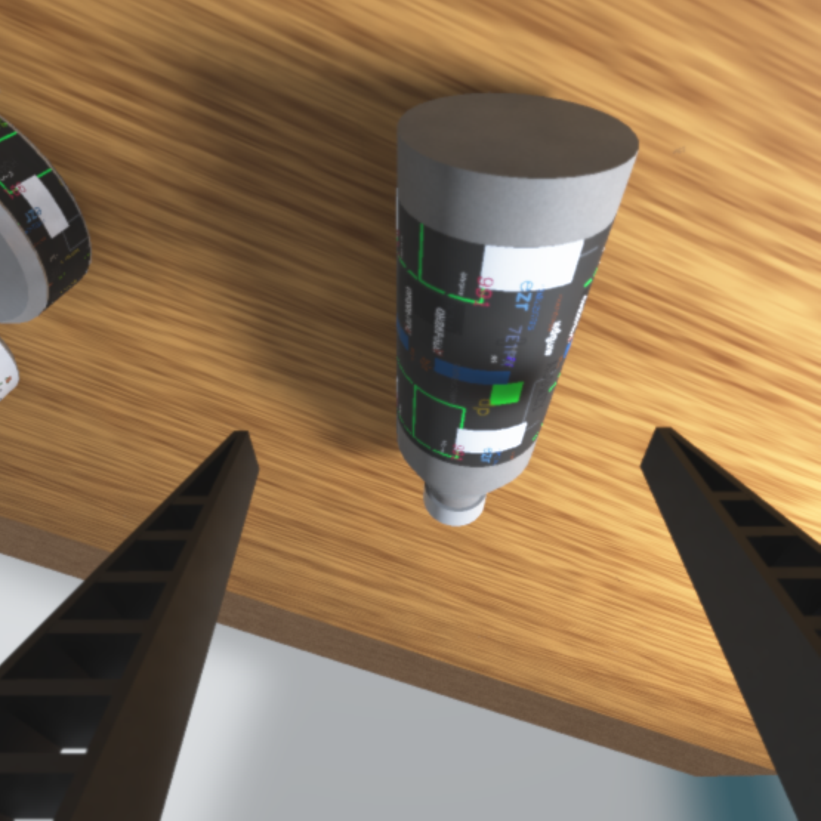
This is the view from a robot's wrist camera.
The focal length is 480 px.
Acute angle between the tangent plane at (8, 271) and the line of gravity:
90 deg
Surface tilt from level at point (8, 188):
90 deg
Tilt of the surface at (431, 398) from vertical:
65 deg
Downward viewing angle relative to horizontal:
41 deg
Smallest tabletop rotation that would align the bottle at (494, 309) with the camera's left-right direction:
89 deg
